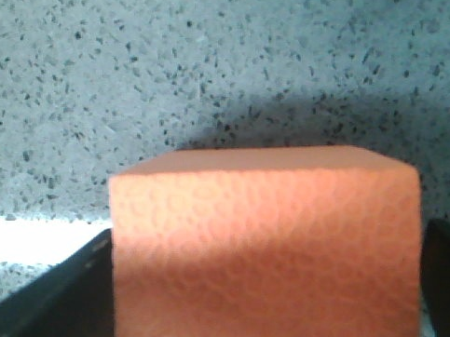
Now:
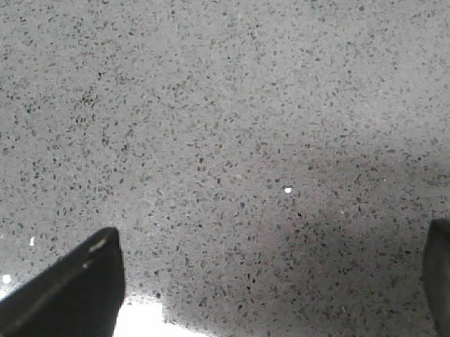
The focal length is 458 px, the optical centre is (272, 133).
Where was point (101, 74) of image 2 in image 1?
out of view
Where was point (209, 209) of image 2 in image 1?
out of view
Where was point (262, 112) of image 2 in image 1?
out of view
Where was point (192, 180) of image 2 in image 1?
out of view
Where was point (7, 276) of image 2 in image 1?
out of view
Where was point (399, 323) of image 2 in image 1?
out of view
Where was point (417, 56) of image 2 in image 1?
out of view
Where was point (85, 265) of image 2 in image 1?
on the gripper
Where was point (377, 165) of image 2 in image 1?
out of view
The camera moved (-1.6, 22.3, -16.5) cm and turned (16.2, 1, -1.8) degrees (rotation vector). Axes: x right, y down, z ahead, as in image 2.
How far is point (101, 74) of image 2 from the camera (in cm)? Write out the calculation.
In image 1: out of view, so can't triangulate
Depth by eye ≈ 26.1 cm
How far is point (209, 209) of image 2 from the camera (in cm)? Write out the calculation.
In image 1: out of view, so can't triangulate
Depth by eye ≈ 24.5 cm
